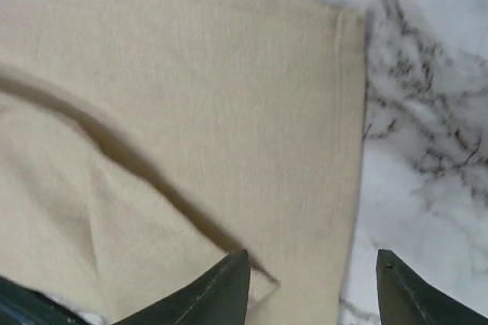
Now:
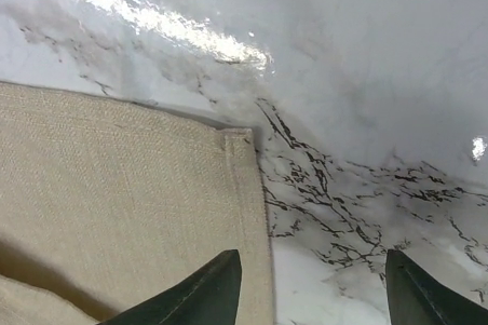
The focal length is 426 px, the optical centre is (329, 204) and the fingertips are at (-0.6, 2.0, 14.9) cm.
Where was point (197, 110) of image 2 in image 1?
out of view
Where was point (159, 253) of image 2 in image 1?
[251, 151]
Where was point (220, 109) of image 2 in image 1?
out of view
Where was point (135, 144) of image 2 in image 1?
[248, 26]
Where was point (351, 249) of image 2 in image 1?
[446, 156]
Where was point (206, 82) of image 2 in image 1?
out of view
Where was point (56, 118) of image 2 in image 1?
out of view
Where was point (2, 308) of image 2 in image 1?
[105, 194]
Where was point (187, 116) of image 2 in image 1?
out of view
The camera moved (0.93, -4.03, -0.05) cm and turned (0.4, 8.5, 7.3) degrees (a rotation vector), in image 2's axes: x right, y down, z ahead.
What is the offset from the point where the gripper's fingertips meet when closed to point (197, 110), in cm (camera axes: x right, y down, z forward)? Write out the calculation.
In image 1: out of view, so can't triangulate
Estimated depth ≈ 15.0 cm
Right of the camera = (x - centre x) · depth / focal length = (197 - 329) · 15.0 / 426 = -4.6 cm
Down from the camera = (y - centre y) · depth / focal length = (110 - 204) · 15.0 / 426 = -3.3 cm
From the fingertips = (right, down, depth) - fingertips = (-4.6, -3.3, 15.0) - (-0.6, 2.0, 14.9) = (-4.0, -5.3, 0.1) cm
Would the fingertips close on that exact spot? no
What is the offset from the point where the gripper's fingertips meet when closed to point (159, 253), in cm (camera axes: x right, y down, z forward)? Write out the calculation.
In image 1: (251, 151)
Lens distortion: small
Without the rotation = (251, 151) rotated by (-0.4, -8.5, -7.3) degrees = (177, 167)
Parallax in y = 167 - 253 = -86 px
Pixels from centre = 167 - 204 = -37 px
Depth = (focal length · move down - pixels from centre · move ahead) / parallax = (426 · (-4.03) - (-37) · (-0.05)) / (-86) = (-1716.78 - 1.85) / (-86) = -1718.63 / (-86) = 20.0 cm
Right of the camera = (x - centre x) · depth / focal length = (159 - 329) · 20.0 / 426 = -8.0 cm
Down from the camera = (y - centre y) · depth / focal length = (253 - 204) · 20.0 / 426 = 2.3 cm
From the fingertips = (right, down, depth) - fingertips = (-8.0, 2.3, 20.0) - (-0.6, 2.0, 14.9) = (-7.4, 0.3, 5.1) cm
Would the fingertips close on that exact spot? no
